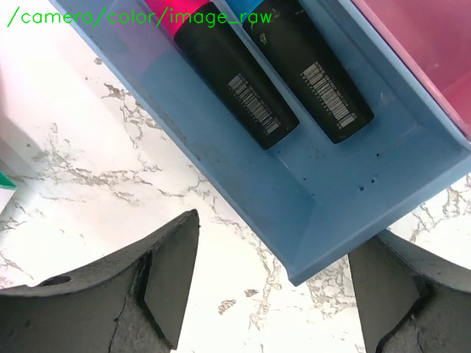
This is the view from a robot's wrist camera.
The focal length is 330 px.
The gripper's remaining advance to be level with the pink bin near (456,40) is 7 cm.
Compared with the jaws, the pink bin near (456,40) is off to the right.
